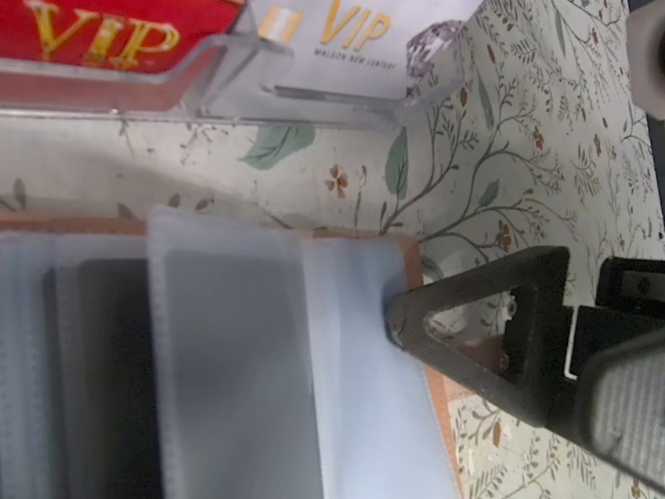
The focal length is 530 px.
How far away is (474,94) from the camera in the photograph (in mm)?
272

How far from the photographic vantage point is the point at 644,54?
0.159m

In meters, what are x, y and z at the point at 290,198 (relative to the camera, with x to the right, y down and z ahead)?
(-0.012, -0.014, 0.165)

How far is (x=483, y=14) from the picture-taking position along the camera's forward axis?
295 mm

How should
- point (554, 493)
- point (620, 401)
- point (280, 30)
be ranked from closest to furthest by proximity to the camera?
point (620, 401) < point (280, 30) < point (554, 493)

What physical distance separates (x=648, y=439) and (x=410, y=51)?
130 mm

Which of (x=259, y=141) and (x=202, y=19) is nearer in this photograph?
(x=202, y=19)

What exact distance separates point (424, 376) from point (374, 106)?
0.090 m

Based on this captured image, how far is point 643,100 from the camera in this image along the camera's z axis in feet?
0.533

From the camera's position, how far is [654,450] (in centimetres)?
8.6

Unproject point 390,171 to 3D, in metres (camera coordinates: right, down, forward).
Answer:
(0.023, -0.028, 0.207)

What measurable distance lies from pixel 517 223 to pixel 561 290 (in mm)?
91

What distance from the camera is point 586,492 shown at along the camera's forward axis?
30.0 centimetres

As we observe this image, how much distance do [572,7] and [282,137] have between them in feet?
1.201

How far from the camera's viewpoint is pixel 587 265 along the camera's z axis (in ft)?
1.197

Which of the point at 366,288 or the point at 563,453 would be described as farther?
the point at 563,453

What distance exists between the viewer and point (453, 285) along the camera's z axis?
0.185 metres
